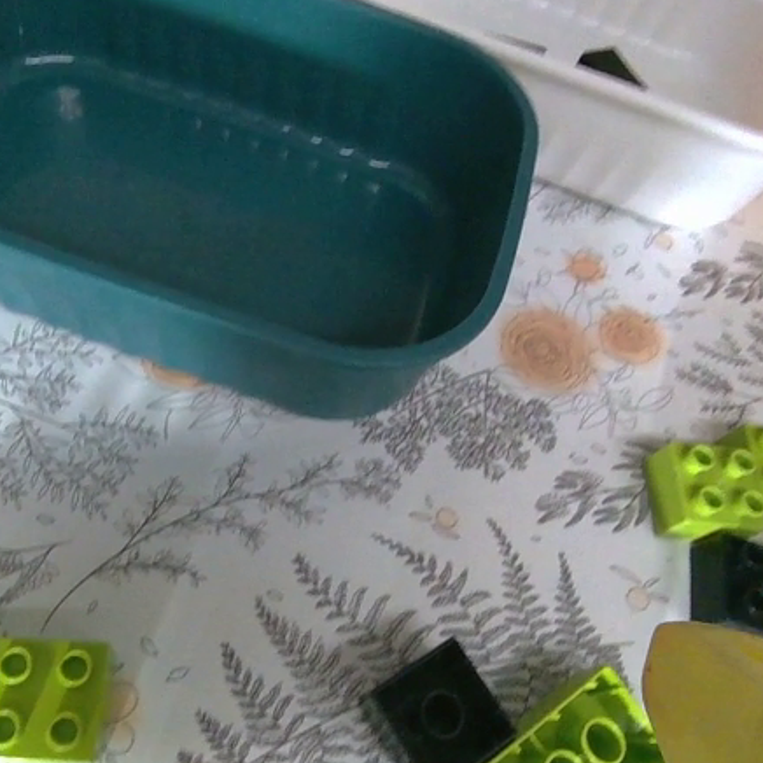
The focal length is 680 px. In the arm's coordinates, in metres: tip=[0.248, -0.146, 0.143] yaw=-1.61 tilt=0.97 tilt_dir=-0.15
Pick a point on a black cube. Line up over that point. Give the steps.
Black cube: pixel (441, 711)
Spot straight below the gripper: (242, 736)
Offset right in the picture ≈ 0.055 m
Offset up in the picture ≈ 0.005 m
Picture right, in the arm's axes = (cos(yaw), sin(yaw)) = (cos(-1.61), sin(-1.61)) = (-0.039, -0.999)
Picture up, in the arm's axes = (-sin(yaw), cos(yaw)) = (0.999, -0.039)
Move = offset right × picture right + offset up × picture up = 0.055 × (-0.039, -0.999) + 0.005 × (0.999, -0.039) = (0.003, -0.055) m
New position = tip + move = (0.248, -0.146) + (0.003, -0.055) = (0.251, -0.201) m
Distance to move = √(0.003² + (-0.055)²) = 0.055 m
Already lined up (within 0.02 m)? 0.055 ≥ 0.02, so no
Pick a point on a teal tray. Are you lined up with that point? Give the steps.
Teal tray: pixel (153, 188)
Spot straight below the gripper: (242, 736)
Offset right in the picture ≈ -0.047 m
Offset up in the picture ≈ 0.212 m
Picture right, in the arm's axes = (cos(yaw), sin(yaw)) = (cos(-1.61), sin(-1.61)) = (-0.039, -0.999)
Picture up, in the arm's axes = (-sin(yaw), cos(yaw)) = (0.999, -0.039)
Move = offset right × picture right + offset up × picture up = -0.047 × (-0.039, -0.999) + 0.212 × (0.999, -0.039) = (0.214, 0.039) m
New position = tip + move = (0.248, -0.146) + (0.214, 0.039) = (0.462, -0.107) m
Distance to move = √(0.214² + 0.039²) = 0.218 m
Lined up (within 0.02 m)? 0.218 ≥ 0.02, so no
